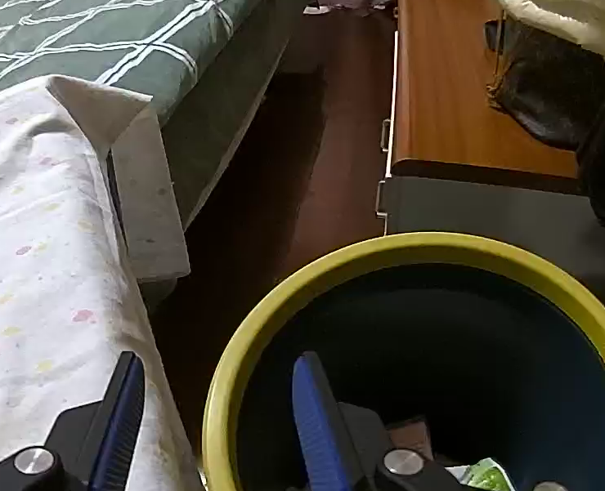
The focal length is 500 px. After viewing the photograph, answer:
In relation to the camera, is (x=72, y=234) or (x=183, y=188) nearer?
(x=72, y=234)

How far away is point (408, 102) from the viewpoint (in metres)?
0.700

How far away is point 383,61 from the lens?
2243mm

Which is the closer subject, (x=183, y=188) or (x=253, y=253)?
(x=183, y=188)

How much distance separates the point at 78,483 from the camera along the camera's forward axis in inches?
2.76

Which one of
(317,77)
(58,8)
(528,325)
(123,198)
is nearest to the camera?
(528,325)

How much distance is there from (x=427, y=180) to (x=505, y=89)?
7.52 inches

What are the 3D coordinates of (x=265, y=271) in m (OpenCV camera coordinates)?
(-0.102, 0.072, 1.382)

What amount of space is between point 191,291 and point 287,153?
2.287 feet

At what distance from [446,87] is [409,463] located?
739 millimetres

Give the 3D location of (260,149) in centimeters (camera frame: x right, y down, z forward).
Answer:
(-14.9, -34.8, 180.9)

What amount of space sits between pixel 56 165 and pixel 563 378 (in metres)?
0.364

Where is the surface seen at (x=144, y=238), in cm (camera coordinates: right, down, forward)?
(-17.9, -0.8, 55.1)

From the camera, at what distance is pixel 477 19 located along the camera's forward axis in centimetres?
95.7

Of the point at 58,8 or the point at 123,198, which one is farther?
the point at 58,8

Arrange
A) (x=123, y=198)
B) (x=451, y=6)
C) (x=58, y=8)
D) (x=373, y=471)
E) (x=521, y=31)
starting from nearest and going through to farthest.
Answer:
(x=373, y=471)
(x=123, y=198)
(x=521, y=31)
(x=451, y=6)
(x=58, y=8)

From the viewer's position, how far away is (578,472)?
250 millimetres

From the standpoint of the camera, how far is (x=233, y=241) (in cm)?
146.7

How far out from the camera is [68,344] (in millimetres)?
207

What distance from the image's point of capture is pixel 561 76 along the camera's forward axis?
0.548m

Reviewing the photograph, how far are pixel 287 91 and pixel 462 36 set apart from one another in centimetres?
133.8

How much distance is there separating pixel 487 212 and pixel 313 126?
4.526ft

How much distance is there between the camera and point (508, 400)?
0.331 m
